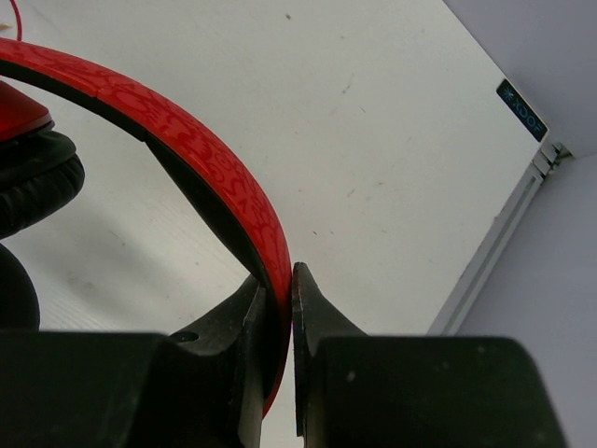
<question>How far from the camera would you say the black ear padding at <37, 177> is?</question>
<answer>Approx. 11.5 cm.</answer>
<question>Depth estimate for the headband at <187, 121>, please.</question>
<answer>Approx. 10.3 cm.</answer>
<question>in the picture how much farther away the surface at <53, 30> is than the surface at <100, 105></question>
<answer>Approx. 26.7 cm.</answer>
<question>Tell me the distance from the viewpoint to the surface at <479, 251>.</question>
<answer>Approx. 50.6 cm.</answer>
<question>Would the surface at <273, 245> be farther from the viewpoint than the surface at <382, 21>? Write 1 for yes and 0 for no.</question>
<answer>0</answer>
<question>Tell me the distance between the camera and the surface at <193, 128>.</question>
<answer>Approx. 10.4 cm.</answer>
